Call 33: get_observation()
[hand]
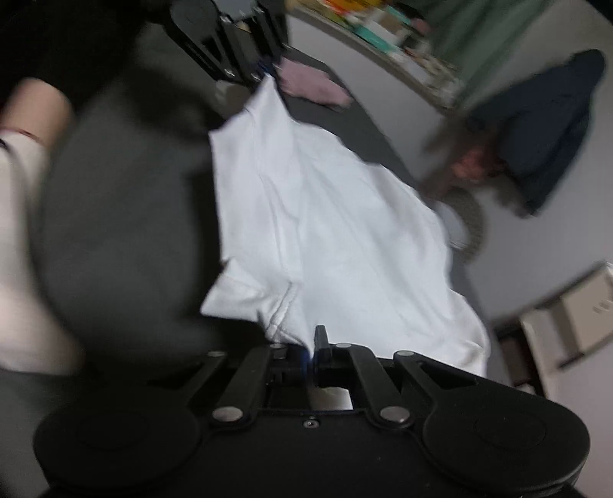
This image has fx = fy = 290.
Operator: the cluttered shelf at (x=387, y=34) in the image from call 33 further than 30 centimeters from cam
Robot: yes
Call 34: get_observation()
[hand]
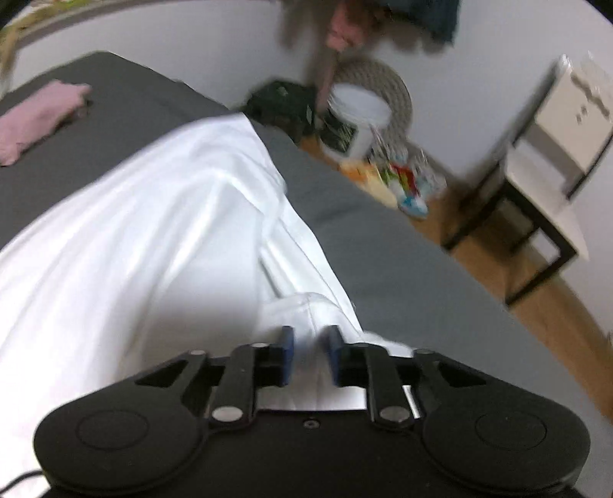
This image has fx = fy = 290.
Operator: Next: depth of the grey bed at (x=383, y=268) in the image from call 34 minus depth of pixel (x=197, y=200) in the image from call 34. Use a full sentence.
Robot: Relative to the camera, the grey bed at (x=383, y=268) in the image from call 34 is deeper than pixel (x=197, y=200) in the image from call 34 by 7.0 centimeters.
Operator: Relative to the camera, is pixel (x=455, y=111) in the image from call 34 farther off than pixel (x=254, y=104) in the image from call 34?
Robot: yes
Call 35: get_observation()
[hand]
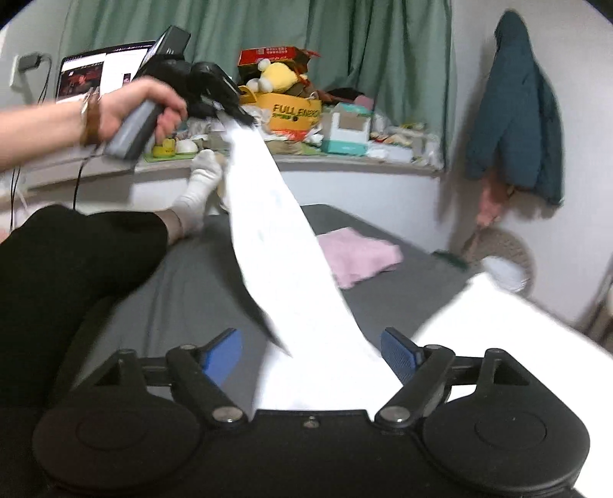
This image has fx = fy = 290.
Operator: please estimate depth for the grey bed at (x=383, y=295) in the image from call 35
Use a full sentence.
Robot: The photo places the grey bed at (x=383, y=295) in the image from call 35 at a depth of 46.5 centimeters.
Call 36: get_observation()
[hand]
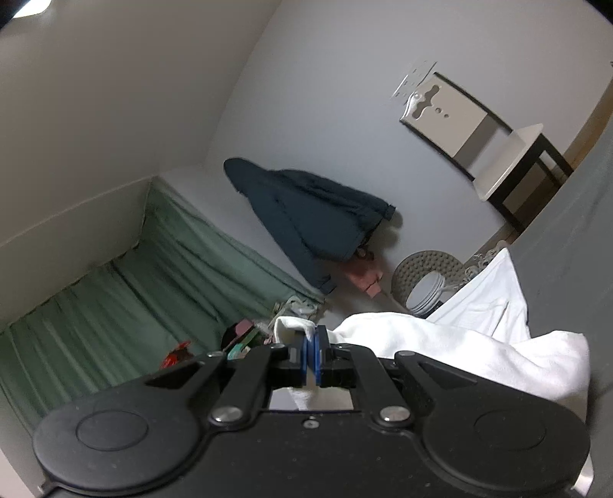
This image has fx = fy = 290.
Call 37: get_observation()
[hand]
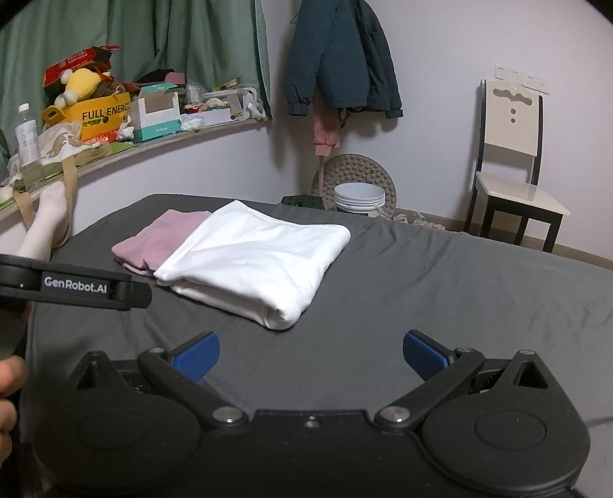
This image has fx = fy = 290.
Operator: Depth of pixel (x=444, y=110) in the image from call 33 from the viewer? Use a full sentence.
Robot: Measured from the camera, pixel (x=444, y=110) in the image from call 33 is 110.9 centimeters away.
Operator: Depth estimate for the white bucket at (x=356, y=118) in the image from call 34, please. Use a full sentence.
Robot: The photo places the white bucket at (x=356, y=118) in the image from call 34 at a depth of 88.2 centimeters.
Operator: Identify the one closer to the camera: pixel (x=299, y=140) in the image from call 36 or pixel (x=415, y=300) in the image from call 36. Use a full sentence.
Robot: Comparing pixel (x=299, y=140) in the image from call 36 and pixel (x=415, y=300) in the image from call 36, the smaller distance from the camera belongs to pixel (x=415, y=300) in the image from call 36.
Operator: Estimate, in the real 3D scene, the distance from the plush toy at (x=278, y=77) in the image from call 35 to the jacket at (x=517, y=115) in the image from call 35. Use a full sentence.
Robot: The direct distance between the plush toy at (x=278, y=77) in the image from call 35 and the jacket at (x=517, y=115) in the image from call 35 works out to 100.8 centimeters.
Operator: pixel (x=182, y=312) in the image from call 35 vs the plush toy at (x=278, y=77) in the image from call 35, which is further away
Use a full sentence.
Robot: Of the two, pixel (x=182, y=312) in the image from call 35 and the plush toy at (x=278, y=77) in the image from call 35, the farther is the plush toy at (x=278, y=77) in the image from call 35.
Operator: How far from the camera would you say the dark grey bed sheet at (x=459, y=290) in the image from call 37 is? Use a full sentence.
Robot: Seen from the camera, the dark grey bed sheet at (x=459, y=290) in the image from call 37 lies at a depth of 35.0 centimeters.
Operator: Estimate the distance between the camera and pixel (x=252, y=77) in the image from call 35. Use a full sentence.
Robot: Seen from the camera, pixel (x=252, y=77) in the image from call 35 lies at a depth of 103.8 centimeters.
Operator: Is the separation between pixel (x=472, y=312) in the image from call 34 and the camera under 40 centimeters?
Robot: yes
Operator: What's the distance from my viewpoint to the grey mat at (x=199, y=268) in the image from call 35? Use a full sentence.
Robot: Measured from the camera, the grey mat at (x=199, y=268) in the image from call 35 is 47.9 centimeters away.
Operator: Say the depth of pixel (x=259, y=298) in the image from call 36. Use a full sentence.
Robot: The distance from the camera to pixel (x=259, y=298) in the image from call 36 comes out to 160.2 centimeters.
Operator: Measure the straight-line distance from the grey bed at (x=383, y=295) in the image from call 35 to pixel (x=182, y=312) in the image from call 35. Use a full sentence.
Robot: The 3D distance between the grey bed at (x=383, y=295) in the image from call 35 and pixel (x=182, y=312) in the image from call 35 comes to 31.9 centimeters.
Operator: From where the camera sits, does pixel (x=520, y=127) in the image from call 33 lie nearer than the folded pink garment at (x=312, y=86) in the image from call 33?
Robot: no
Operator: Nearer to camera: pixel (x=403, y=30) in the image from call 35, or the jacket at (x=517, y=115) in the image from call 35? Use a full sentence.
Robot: Looking at pixel (x=403, y=30) in the image from call 35 and the jacket at (x=517, y=115) in the image from call 35, the camera sits closer to the jacket at (x=517, y=115) in the image from call 35.
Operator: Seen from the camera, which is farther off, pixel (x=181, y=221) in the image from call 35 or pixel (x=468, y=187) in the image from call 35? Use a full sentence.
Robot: Between pixel (x=181, y=221) in the image from call 35 and pixel (x=468, y=187) in the image from call 35, the greater distance from the camera belongs to pixel (x=468, y=187) in the image from call 35.
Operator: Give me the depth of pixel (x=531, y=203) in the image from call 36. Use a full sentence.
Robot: Seen from the camera, pixel (x=531, y=203) in the image from call 36 lies at a depth of 115.5 centimeters.
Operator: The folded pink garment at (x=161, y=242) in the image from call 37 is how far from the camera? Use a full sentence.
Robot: Looking through the camera, the folded pink garment at (x=161, y=242) in the image from call 37 is about 40.4 centimeters away.
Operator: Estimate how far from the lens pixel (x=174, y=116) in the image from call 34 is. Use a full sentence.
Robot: The z-distance from the camera to pixel (x=174, y=116) in the image from call 34 is 30.6 centimeters.
